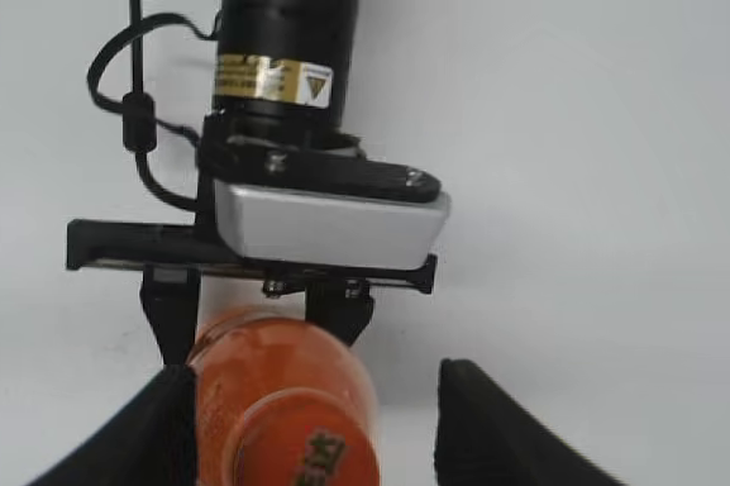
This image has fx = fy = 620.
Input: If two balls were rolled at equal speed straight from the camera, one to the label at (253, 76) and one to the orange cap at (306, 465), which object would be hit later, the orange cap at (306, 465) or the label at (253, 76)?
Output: the label
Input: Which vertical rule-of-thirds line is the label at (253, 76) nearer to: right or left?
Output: left
